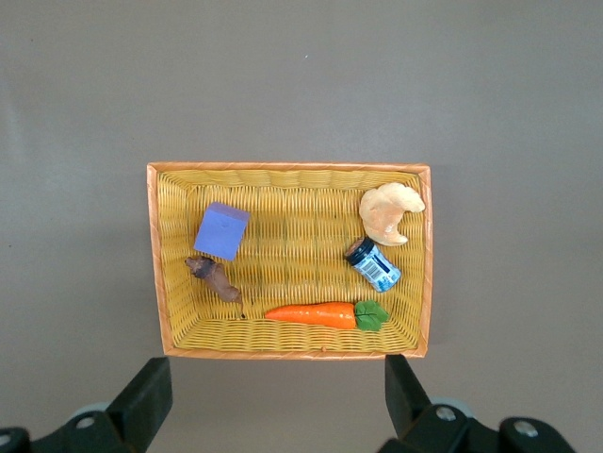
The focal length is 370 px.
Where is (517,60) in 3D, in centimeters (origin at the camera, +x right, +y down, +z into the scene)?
(32.4, -25.3, 54.7)

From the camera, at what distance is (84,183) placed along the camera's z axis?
57.0 centimetres

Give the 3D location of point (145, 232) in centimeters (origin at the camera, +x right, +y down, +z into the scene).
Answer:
(-25.2, 0.7, 58.0)

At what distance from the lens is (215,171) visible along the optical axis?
50.6 centimetres

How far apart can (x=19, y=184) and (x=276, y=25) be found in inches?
18.56

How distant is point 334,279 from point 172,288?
0.809ft

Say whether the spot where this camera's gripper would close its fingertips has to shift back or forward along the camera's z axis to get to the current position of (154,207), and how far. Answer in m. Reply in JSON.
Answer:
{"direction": "forward", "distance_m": 0.338}

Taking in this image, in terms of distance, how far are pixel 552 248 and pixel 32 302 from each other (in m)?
0.85

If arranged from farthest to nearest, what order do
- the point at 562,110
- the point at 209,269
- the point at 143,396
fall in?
the point at 562,110 → the point at 209,269 → the point at 143,396

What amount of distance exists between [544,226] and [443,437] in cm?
60.1

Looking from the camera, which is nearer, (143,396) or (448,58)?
(143,396)

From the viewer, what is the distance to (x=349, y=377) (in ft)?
2.01

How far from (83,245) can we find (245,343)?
1.004ft

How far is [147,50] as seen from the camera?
0.55 meters

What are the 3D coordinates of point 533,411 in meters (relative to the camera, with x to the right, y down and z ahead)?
(0.396, 0.314, 0.621)

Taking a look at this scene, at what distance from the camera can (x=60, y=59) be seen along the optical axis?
54.6cm

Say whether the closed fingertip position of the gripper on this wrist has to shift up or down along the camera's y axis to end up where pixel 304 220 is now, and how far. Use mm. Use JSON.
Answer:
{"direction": "up", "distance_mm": 72}

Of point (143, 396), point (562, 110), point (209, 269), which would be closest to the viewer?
point (143, 396)

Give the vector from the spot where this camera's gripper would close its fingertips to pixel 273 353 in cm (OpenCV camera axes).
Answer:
(-3.3, 12.6, 37.6)

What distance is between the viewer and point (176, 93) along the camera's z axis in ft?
1.81

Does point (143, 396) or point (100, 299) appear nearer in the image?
point (143, 396)

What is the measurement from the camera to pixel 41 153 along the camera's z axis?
1.850ft

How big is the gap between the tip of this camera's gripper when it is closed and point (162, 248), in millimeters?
402

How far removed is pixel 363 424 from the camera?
62.3 cm

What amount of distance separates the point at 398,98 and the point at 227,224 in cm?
31.8

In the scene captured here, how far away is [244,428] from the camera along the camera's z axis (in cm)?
62.4

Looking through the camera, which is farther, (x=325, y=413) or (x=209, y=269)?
(x=325, y=413)
